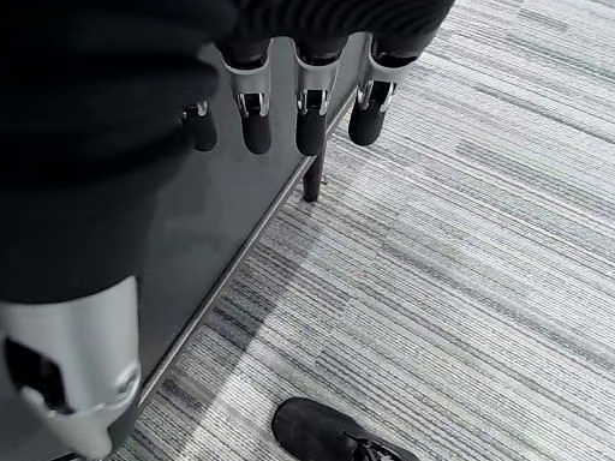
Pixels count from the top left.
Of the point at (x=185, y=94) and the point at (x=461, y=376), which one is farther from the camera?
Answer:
Looks like the point at (x=461, y=376).
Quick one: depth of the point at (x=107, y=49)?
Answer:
Close to 4.8cm.
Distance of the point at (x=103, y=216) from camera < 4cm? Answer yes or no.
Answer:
No.
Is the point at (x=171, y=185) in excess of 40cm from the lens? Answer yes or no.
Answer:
No.
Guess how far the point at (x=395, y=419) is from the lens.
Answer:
Estimated at 50.5cm.
